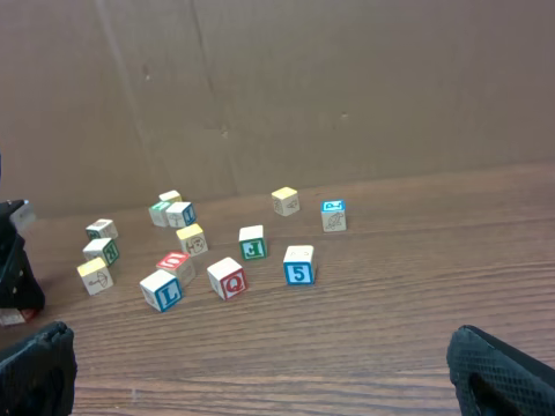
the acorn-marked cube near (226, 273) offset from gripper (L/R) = 4.9 cm left
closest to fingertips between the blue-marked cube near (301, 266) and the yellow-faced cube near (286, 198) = the blue-marked cube
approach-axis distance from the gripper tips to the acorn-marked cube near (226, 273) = 26.1 cm
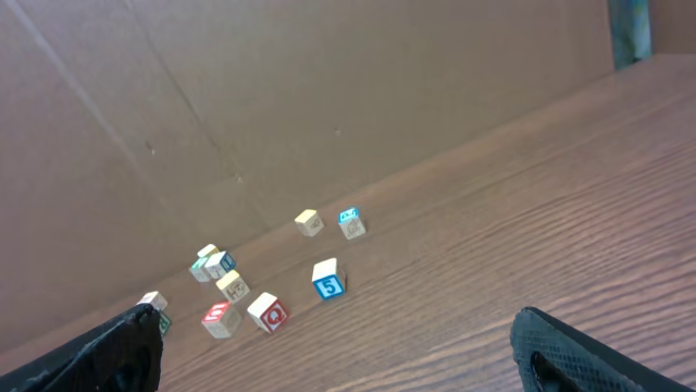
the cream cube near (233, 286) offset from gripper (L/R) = 15.7 cm left
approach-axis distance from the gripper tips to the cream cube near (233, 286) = 31.9 cm
